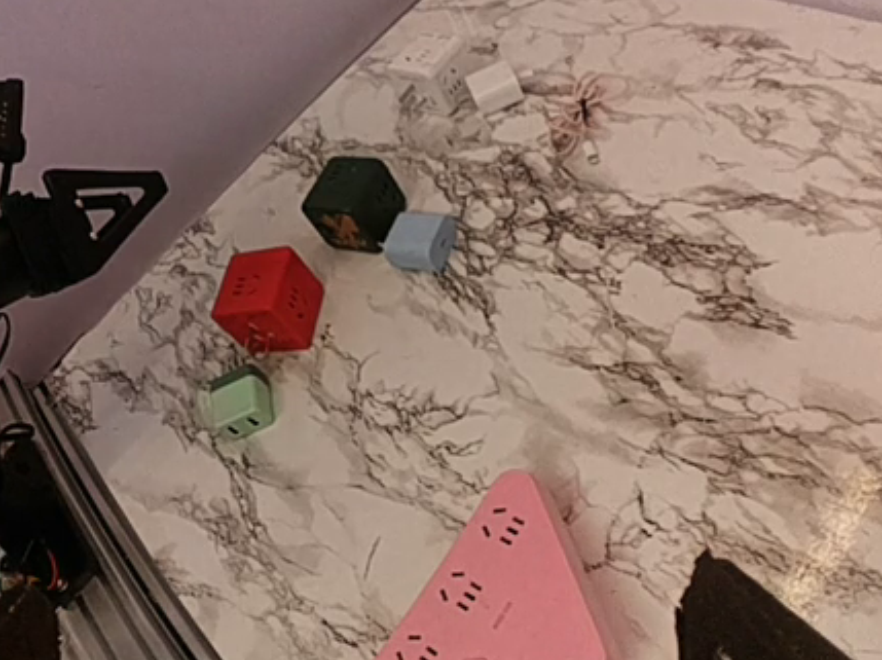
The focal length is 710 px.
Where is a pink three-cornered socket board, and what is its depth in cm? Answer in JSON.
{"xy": [498, 632], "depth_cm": 31.9}
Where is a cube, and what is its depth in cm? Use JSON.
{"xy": [352, 206], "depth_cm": 54.1}
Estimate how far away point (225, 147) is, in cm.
81.5
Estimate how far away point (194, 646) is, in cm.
43.2
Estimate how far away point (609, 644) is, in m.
0.29
